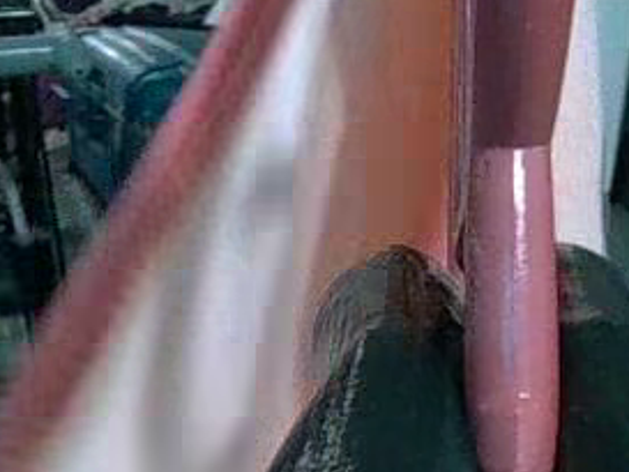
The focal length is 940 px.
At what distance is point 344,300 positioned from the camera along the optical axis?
0.085 metres

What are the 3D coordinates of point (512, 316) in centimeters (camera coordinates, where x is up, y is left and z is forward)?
(-0.6, -1.4, 6.6)

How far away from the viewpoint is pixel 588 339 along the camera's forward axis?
6.9cm

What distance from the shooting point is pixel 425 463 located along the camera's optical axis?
0.202ft

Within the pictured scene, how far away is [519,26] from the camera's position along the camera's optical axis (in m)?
0.064

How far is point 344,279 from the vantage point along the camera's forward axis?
0.311 ft

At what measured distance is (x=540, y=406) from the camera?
6.5 centimetres

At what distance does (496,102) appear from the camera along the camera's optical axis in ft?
0.217

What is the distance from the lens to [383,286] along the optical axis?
83mm

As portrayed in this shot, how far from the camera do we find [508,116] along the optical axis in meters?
0.066
